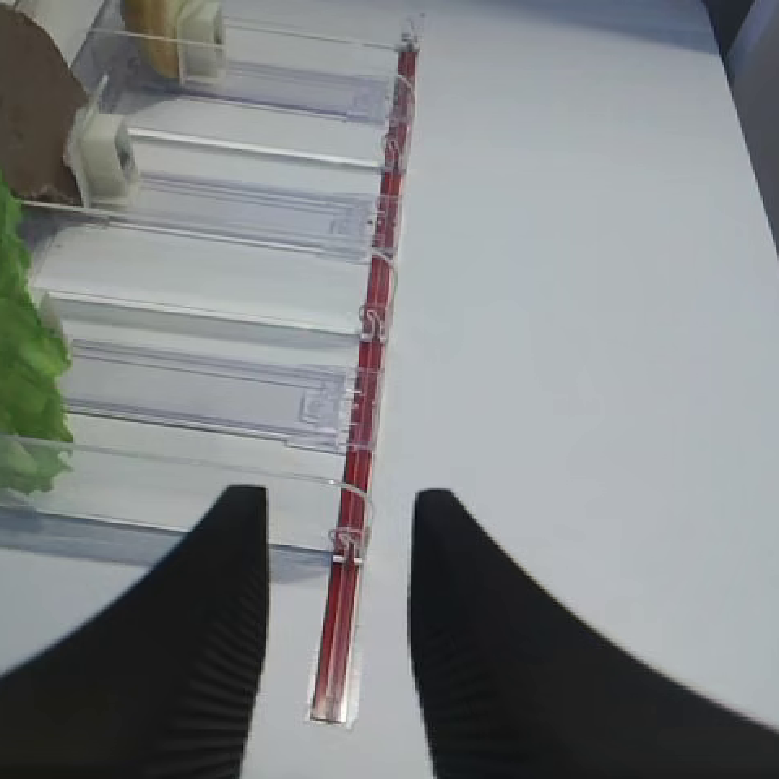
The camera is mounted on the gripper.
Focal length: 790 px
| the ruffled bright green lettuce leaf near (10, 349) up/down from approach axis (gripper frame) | 2.0 centimetres down |
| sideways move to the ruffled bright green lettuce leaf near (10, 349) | 10.6 centimetres left |
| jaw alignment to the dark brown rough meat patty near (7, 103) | 14.5 centimetres left and 4.6 centimetres up |
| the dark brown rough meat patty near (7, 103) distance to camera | 34.4 centimetres |
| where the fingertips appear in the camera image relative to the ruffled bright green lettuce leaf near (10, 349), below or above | below |
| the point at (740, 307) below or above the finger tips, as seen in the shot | above |
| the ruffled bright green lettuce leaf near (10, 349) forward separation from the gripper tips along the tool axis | 13.3 centimetres |
